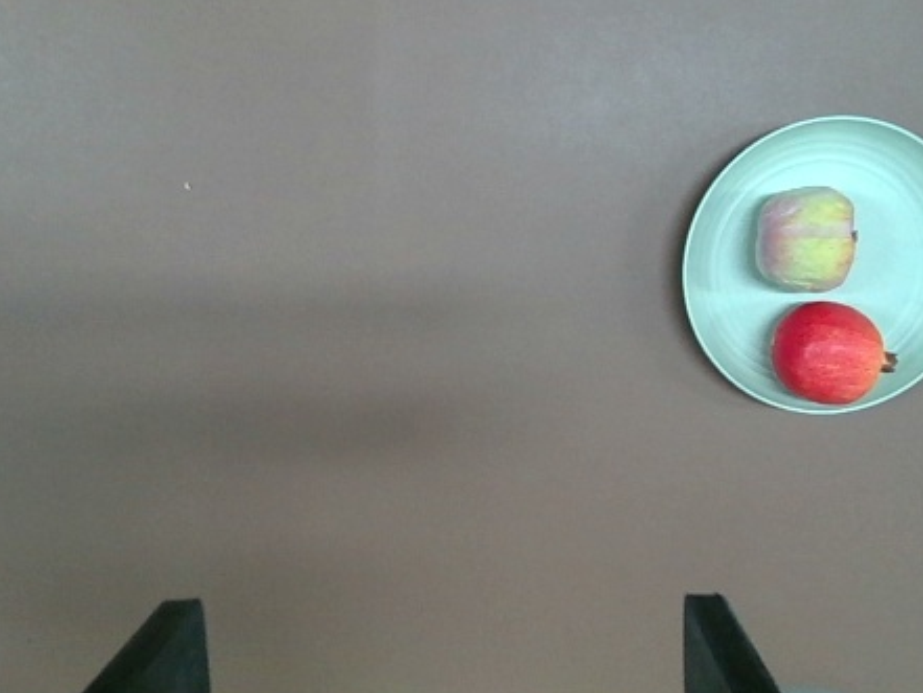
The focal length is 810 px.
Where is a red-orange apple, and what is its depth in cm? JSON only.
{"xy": [829, 354], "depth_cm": 57.7}
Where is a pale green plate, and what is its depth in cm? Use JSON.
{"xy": [915, 179], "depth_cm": 61.4}
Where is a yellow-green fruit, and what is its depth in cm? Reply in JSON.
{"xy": [804, 239], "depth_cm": 55.6}
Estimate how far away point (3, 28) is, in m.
0.61
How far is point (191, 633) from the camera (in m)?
0.14
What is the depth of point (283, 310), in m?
0.65
